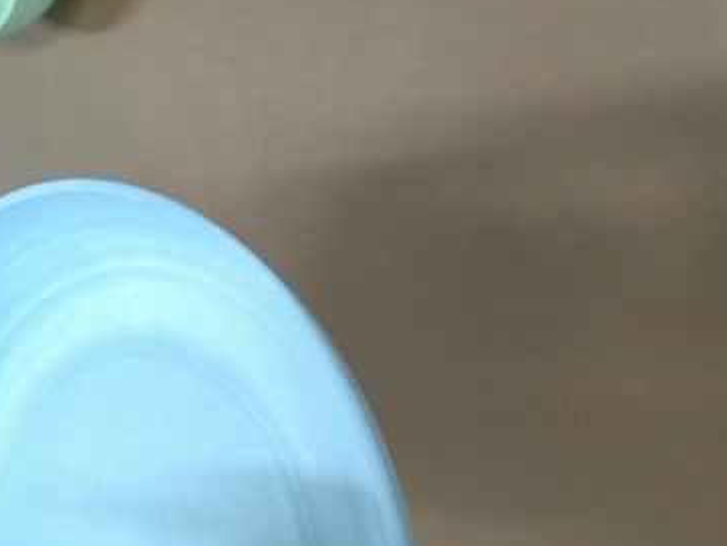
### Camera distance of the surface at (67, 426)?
21.1 centimetres

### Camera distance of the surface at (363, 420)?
15.3 centimetres

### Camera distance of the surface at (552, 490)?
42.3 centimetres

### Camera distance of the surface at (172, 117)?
51.1 centimetres

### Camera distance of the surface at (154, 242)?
18.3 centimetres

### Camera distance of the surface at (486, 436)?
43.9 centimetres

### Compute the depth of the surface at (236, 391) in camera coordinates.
18.3 centimetres

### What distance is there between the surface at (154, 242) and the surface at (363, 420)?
6.6 centimetres

